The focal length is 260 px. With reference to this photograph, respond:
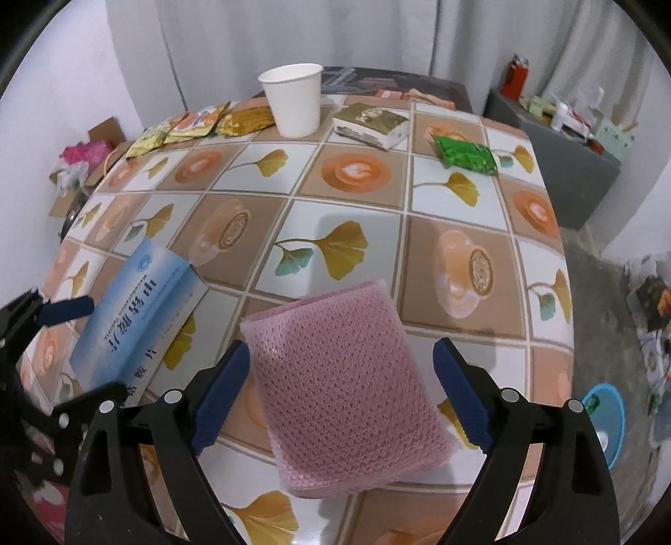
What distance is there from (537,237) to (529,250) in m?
0.026

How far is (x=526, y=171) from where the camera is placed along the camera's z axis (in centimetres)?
24.0

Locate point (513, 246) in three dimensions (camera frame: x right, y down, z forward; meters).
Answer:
(0.142, -0.022, 0.179)

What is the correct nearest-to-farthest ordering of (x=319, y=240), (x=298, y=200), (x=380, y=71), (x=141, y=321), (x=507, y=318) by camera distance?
(x=141, y=321) → (x=507, y=318) → (x=319, y=240) → (x=298, y=200) → (x=380, y=71)

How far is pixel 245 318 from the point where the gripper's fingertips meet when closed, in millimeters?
68

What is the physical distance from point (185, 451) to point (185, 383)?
103mm

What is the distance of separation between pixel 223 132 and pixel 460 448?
0.412 meters

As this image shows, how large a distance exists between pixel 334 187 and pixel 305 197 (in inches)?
1.09

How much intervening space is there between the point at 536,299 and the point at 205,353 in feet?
0.764

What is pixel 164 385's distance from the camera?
12.4cm

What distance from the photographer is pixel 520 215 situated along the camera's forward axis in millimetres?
199

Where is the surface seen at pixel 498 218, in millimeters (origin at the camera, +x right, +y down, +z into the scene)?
(139, -49, 196)

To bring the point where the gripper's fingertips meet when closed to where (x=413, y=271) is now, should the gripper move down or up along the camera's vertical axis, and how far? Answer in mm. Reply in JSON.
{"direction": "up", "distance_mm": 37}

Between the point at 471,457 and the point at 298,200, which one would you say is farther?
the point at 298,200

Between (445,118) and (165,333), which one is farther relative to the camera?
(445,118)

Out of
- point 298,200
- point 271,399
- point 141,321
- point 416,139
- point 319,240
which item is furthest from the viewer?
point 416,139

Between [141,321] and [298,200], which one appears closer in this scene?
[141,321]

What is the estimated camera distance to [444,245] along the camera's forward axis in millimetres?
180

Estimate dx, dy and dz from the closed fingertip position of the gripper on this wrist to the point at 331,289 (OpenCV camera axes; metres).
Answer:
(-0.009, -0.026, 0.033)

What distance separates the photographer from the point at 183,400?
6.3 centimetres

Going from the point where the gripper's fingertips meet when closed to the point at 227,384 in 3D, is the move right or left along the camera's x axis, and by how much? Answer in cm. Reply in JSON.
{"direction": "left", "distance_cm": 4.4}

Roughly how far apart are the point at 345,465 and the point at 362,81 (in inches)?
31.45

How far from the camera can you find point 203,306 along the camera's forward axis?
15.7 cm

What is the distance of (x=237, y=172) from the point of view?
0.242m

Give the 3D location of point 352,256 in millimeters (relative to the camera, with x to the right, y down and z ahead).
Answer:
(6, -11, 177)

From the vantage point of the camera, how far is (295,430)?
8.8 cm

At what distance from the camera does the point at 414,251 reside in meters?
0.178
